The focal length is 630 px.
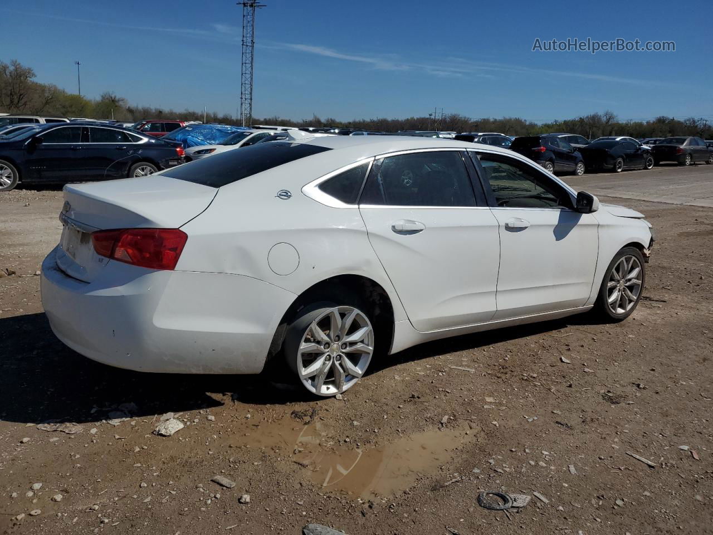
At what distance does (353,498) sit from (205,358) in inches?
43.8

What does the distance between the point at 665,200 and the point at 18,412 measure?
17066mm

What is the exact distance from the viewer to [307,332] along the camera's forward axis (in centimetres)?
378

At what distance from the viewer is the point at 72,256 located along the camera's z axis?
374cm

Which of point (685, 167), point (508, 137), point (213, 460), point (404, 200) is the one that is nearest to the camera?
point (213, 460)

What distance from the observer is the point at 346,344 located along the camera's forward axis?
3.98m

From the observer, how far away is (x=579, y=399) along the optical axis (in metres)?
4.22

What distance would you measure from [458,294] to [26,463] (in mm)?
2809

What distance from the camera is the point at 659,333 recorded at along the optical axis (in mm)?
5605

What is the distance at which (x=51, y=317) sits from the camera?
3.76 meters

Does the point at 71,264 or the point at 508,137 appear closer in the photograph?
the point at 71,264

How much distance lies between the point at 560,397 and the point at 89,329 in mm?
2990

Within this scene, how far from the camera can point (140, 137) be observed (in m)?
15.0

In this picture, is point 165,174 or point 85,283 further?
point 165,174

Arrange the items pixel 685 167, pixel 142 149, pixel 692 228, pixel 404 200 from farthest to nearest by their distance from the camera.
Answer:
pixel 685 167
pixel 142 149
pixel 692 228
pixel 404 200

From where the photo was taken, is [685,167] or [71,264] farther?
[685,167]

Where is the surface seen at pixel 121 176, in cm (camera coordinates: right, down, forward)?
(-548, -212, 1470)

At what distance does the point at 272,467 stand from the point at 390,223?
5.45 feet

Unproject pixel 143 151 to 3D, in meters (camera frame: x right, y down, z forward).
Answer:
(-4.98, -2.71, 14.75)

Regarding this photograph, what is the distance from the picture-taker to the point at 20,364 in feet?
14.1

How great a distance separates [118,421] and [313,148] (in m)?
2.11

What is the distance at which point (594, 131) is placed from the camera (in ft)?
220

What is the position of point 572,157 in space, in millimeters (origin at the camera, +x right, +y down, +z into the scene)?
(8622, -4361, 25141)
